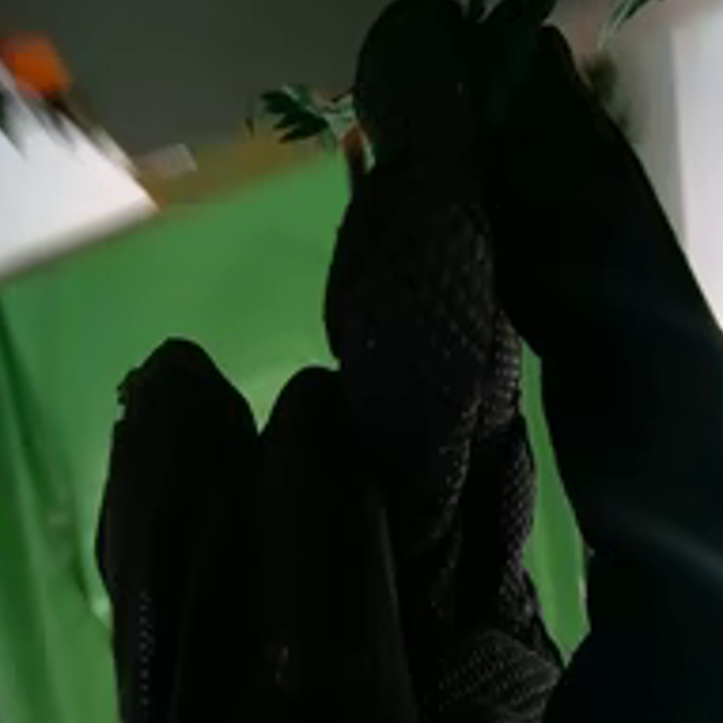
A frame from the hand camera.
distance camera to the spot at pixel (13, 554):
1.22 m.
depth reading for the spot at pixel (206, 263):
1.21 m.
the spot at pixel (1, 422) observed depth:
1.23 m.
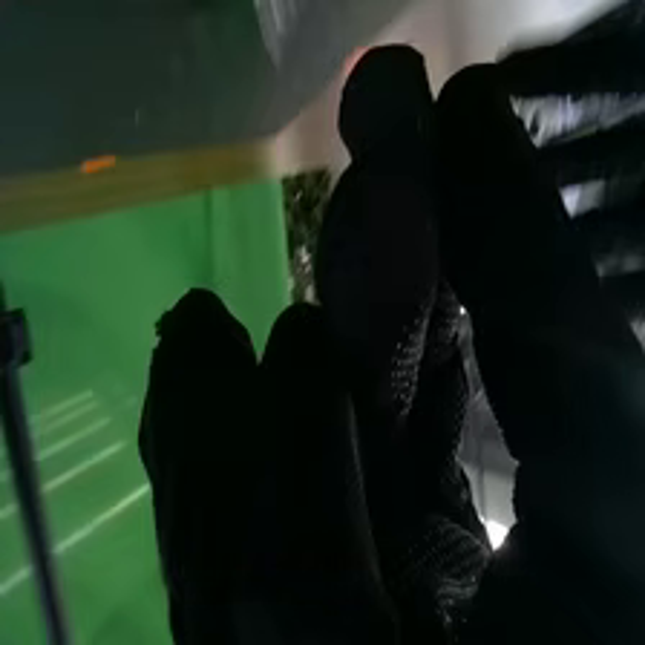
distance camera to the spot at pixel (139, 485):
1.11 m.
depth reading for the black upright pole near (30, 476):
0.32 m.
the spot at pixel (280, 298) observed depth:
1.47 m.
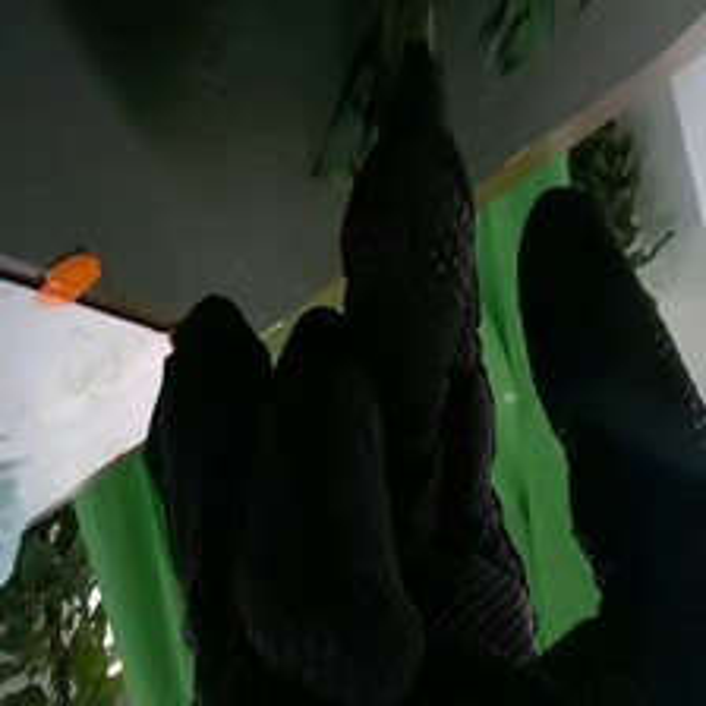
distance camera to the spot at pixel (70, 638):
2.38 m.
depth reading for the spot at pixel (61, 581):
2.32 m.
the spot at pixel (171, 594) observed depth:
1.38 m.
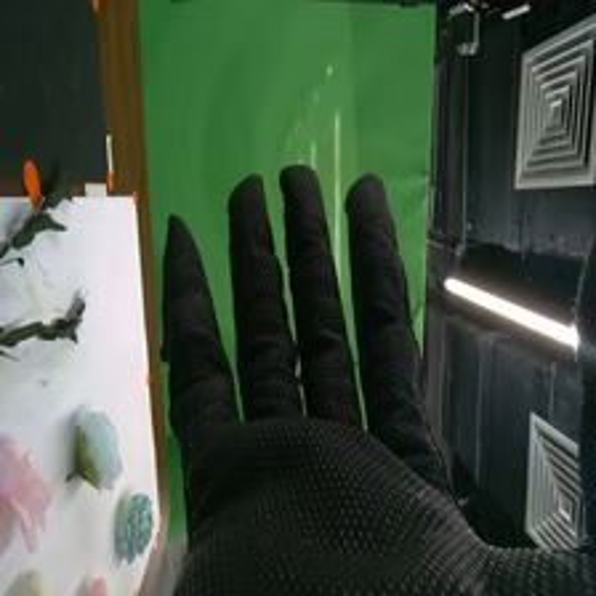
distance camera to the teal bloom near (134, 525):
0.37 m.
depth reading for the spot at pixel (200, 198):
1.26 m.
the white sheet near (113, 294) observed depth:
0.36 m.
